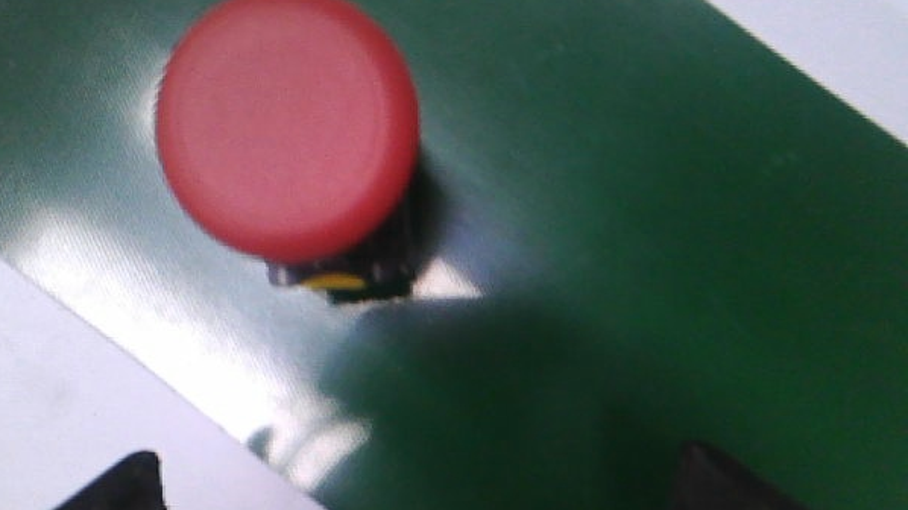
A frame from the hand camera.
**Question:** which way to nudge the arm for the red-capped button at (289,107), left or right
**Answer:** Left, I think.

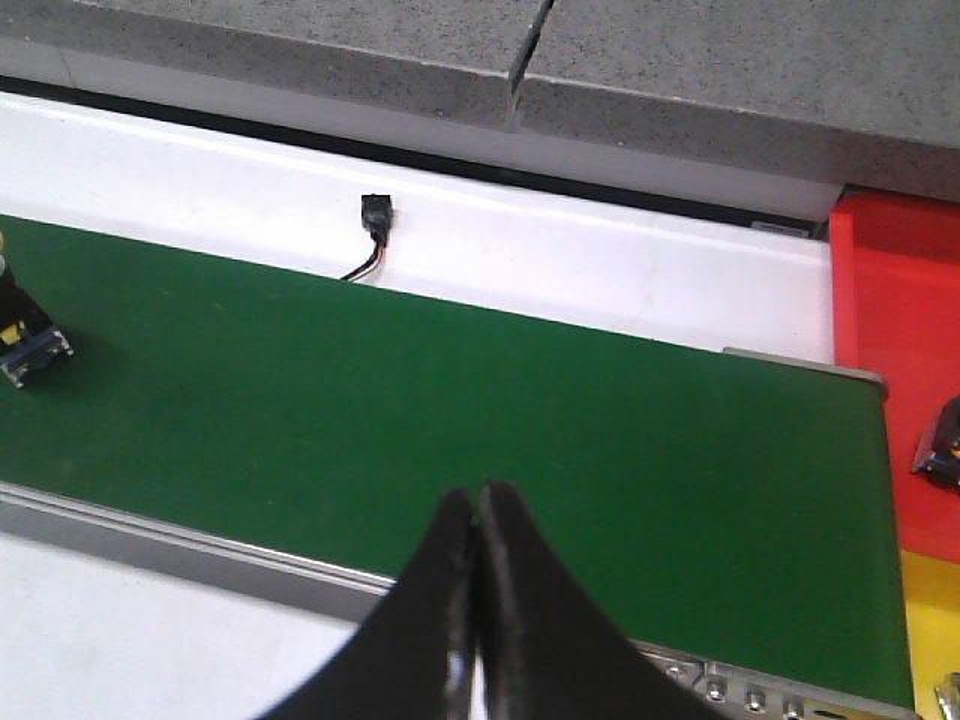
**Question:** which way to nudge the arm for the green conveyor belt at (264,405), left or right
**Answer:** Left, I think.

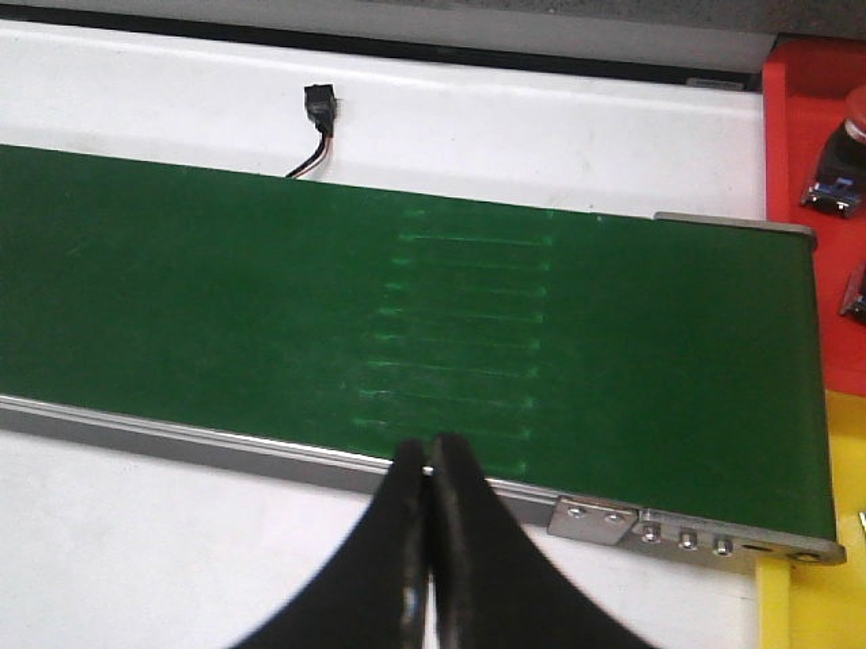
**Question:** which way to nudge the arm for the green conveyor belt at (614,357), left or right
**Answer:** Right, I think.

